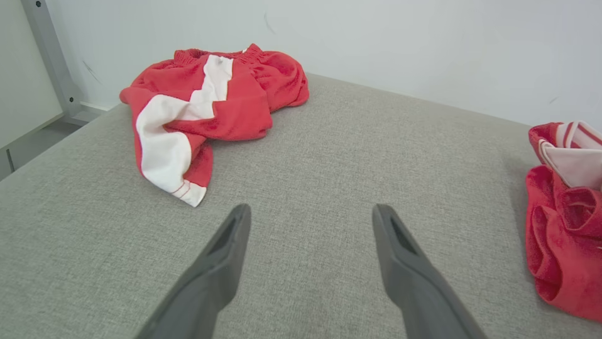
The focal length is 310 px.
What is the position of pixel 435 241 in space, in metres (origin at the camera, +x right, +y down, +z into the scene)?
(0.096, 0.051, 0.215)

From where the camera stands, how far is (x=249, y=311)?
0.174m

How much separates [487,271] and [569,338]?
0.057 metres

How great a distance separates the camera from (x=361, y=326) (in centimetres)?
17.1

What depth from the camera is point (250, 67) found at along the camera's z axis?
14.69 inches

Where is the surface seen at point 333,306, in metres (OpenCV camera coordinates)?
(0.019, 0.081, 0.178)

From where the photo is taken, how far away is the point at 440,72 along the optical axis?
23.19 inches

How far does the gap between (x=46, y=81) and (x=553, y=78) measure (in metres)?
1.065

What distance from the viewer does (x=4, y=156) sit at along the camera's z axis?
0.673 m

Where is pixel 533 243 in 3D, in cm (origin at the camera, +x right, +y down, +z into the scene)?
(16.7, 5.3, 21.2)

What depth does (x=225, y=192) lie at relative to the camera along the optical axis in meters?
0.234

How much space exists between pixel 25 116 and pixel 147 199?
68.5 cm

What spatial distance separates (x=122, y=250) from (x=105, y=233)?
21 mm

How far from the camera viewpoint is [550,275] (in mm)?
188

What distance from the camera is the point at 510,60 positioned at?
551 millimetres

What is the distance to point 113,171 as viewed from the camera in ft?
0.820

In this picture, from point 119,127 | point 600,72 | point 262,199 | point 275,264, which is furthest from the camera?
point 600,72

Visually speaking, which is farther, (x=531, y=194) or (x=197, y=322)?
(x=531, y=194)

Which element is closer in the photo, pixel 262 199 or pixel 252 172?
pixel 262 199

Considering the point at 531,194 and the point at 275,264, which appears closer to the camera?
the point at 275,264

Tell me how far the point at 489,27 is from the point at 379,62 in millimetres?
195

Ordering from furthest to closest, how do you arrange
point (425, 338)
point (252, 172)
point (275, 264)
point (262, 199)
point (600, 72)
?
point (600, 72) → point (252, 172) → point (262, 199) → point (275, 264) → point (425, 338)

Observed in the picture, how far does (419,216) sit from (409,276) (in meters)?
0.172
